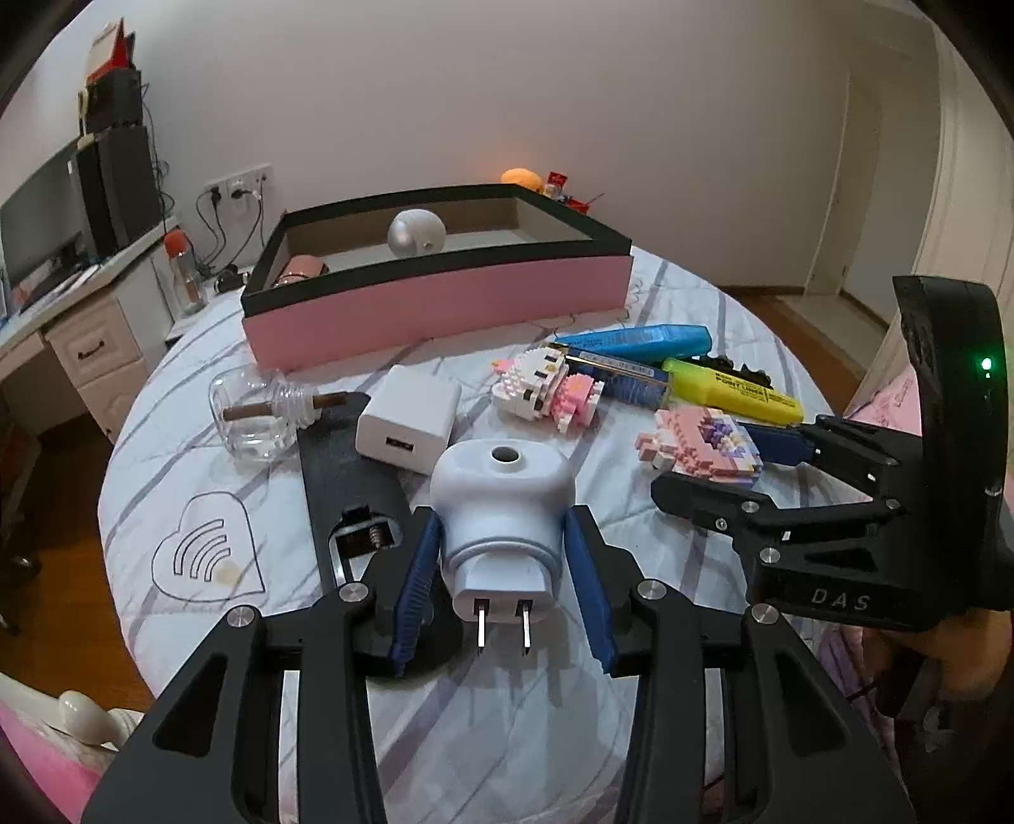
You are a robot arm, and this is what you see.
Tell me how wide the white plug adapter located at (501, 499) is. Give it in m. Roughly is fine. Approximately 0.03 meters.
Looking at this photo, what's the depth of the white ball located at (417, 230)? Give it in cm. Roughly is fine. Estimated at 25 centimeters.
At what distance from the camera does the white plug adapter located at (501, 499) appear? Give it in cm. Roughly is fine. Somewhere near 11 centimeters.
